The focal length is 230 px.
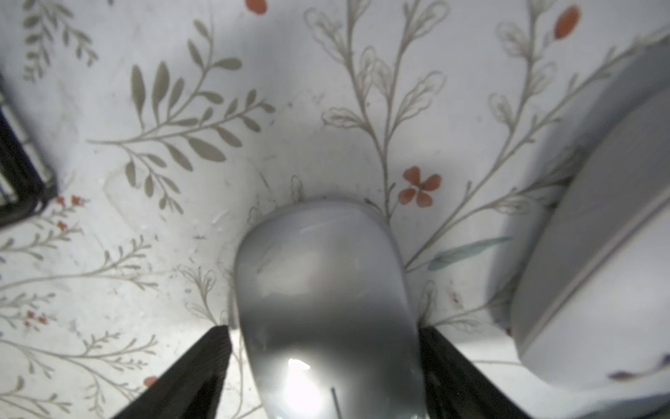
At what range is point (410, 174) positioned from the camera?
77 mm

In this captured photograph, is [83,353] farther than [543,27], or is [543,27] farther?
[83,353]

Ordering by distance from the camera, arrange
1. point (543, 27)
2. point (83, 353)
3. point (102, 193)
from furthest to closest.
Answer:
1. point (83, 353)
2. point (102, 193)
3. point (543, 27)

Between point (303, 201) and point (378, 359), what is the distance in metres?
0.054

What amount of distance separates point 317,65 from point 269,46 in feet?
0.049

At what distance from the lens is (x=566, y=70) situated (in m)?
0.066

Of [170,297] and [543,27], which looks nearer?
[543,27]

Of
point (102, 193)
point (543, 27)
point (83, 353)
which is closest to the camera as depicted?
point (543, 27)

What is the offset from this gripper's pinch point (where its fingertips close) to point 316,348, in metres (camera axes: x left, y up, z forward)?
(0.003, 0.007, -0.019)

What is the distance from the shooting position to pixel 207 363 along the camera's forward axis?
7.9cm

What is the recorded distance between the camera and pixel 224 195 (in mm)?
83

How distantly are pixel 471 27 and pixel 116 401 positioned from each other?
203mm

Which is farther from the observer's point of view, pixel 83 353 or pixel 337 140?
pixel 83 353

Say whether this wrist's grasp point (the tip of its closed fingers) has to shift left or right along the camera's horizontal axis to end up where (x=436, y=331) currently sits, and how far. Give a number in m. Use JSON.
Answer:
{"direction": "right", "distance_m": 0.041}

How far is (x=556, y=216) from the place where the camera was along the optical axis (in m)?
0.075

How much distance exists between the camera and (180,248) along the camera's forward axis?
0.294 ft

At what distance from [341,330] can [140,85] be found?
9.7 centimetres

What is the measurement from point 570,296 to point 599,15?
7.2cm

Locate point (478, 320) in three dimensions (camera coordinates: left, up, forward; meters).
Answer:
(-0.059, -0.041, 0.090)

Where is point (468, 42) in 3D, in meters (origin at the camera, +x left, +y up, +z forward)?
(-0.041, 0.043, 0.066)

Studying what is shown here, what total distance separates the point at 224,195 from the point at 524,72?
9.9 centimetres

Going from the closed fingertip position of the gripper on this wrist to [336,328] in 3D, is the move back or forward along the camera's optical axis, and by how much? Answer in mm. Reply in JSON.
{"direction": "back", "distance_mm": 20}

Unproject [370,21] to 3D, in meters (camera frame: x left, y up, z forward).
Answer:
(-0.013, 0.048, 0.066)

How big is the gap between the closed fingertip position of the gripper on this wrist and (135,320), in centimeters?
8.2

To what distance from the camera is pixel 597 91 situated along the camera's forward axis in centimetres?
6.7

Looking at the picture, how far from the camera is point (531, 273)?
80mm

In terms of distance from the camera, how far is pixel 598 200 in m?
0.066
